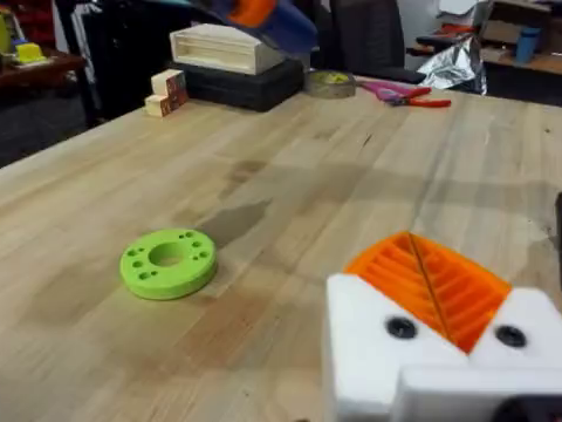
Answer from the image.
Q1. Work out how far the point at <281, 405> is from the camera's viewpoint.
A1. 12.0 in

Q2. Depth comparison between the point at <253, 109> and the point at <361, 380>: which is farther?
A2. The point at <253, 109>

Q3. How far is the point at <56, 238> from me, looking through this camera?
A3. 18.5 in

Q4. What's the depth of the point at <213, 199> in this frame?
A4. 21.1 in

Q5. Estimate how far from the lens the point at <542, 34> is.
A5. 66.8 in

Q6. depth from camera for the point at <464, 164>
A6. 24.2 in

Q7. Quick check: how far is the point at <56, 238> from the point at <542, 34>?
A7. 76.7 in

